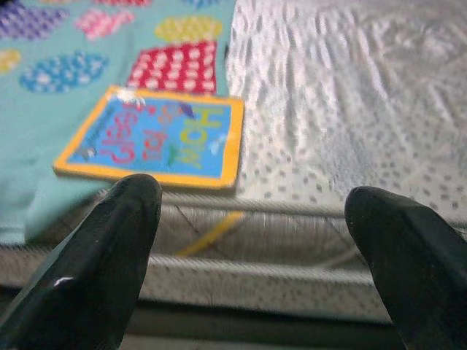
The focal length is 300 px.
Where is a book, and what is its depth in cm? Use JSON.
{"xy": [180, 138], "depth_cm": 34.5}
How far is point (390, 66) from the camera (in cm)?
49.3
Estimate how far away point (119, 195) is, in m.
0.080
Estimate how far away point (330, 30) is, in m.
0.588
